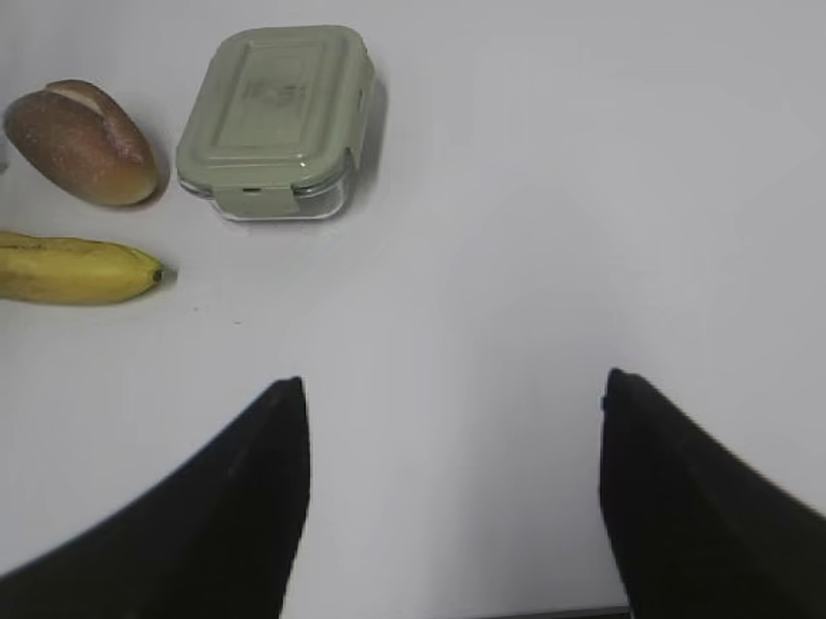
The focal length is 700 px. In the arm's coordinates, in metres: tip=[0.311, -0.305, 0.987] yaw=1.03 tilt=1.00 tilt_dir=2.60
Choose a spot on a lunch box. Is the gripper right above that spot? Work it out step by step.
Lunch box: pixel (277, 117)
Where the gripper would land: (448, 617)
Error right in the picture ≈ -0.099 m
Error up in the picture ≈ 0.264 m
Picture right, in the arm's axes = (cos(yaw), sin(yaw)) = (cos(1.03), sin(1.03)) = (0.515, 0.857)
Picture up, in the arm's axes = (-sin(yaw), cos(yaw)) = (-0.857, 0.515)
Move = error right · picture right + error up · picture up = -0.099 · (0.515, 0.857) + 0.264 · (-0.857, 0.515) = (-0.277, 0.051) m
New position = tip + move = (0.311, -0.305) + (-0.277, 0.051) = (0.034, -0.254) m
Length of the move = √((-0.277)² + 0.051²) = 0.282 m
Lined up (within 0.02 m)? 0.282 ≥ 0.02, so no
